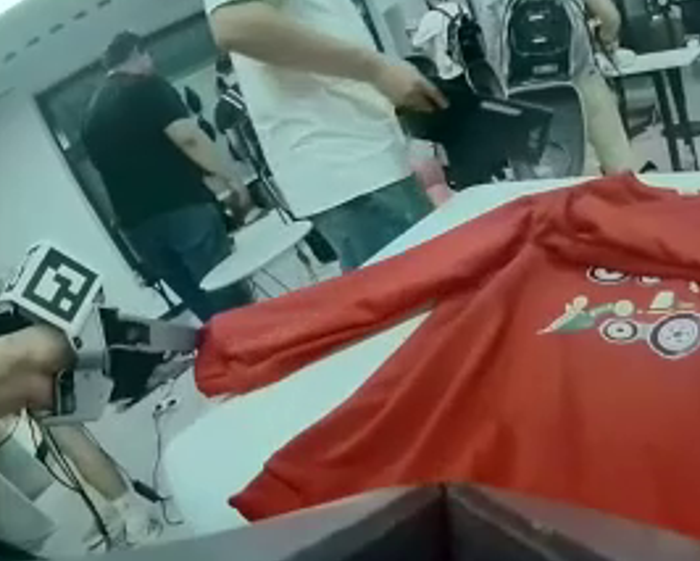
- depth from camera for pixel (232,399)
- Pixel (232,399) is at a depth of 16.7 in.
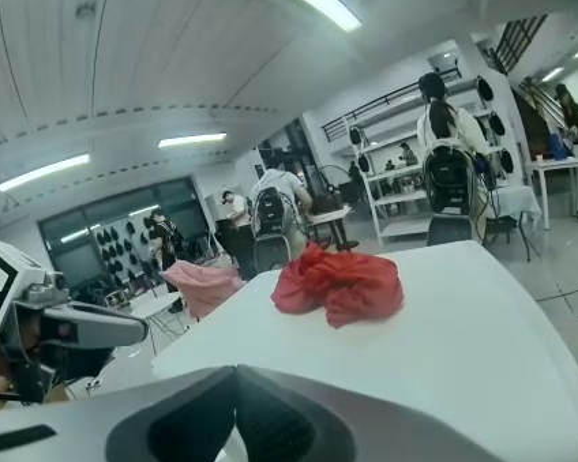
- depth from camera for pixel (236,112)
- Pixel (236,112) is at a depth of 131.6 in.
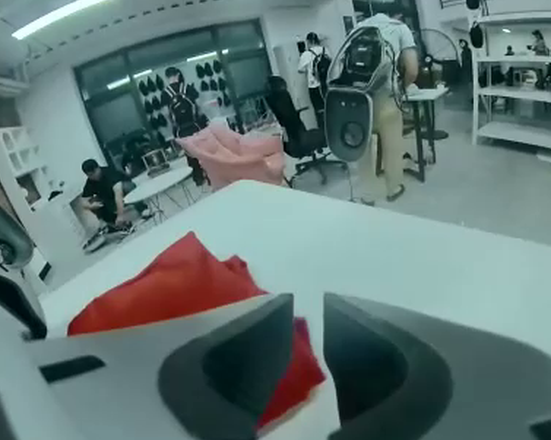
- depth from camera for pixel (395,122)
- Pixel (395,122) is at a depth of 50.0 in.
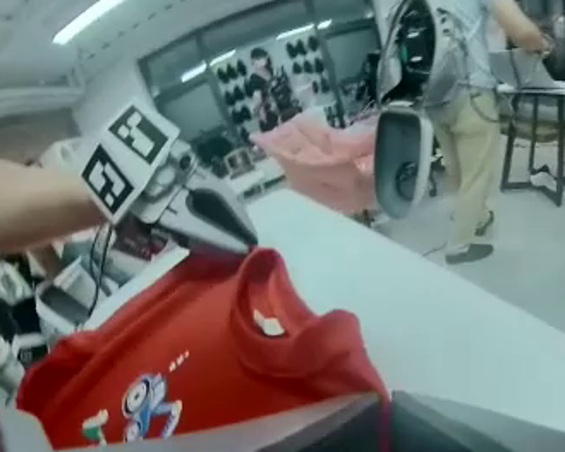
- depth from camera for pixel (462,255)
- Pixel (462,255) is at a depth of 43.3 in.
